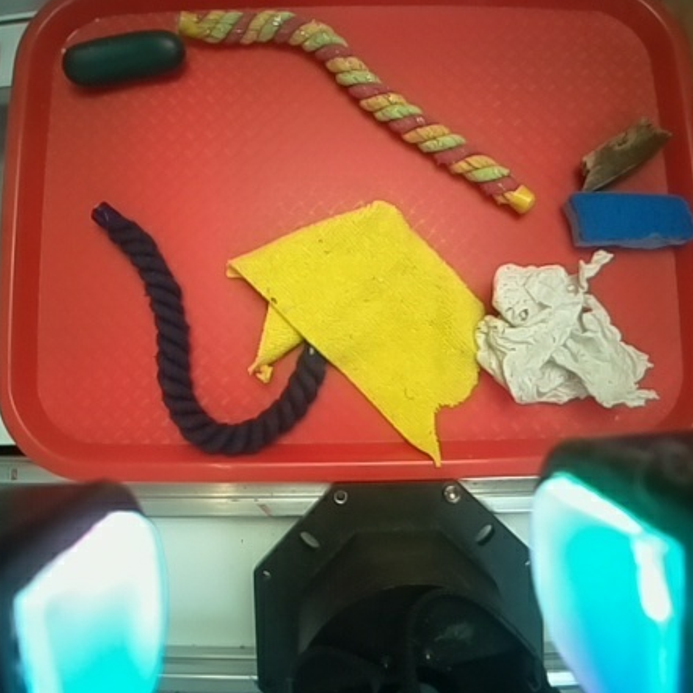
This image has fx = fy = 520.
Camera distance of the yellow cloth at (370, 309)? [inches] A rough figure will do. 11 inches
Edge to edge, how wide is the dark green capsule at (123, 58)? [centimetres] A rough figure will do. 3 centimetres
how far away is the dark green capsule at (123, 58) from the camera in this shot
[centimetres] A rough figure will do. 28 centimetres
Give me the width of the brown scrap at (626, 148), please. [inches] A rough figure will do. 1 inch
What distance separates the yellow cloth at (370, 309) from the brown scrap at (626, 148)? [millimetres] 169 millimetres
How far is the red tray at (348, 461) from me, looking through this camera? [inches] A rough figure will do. 11 inches
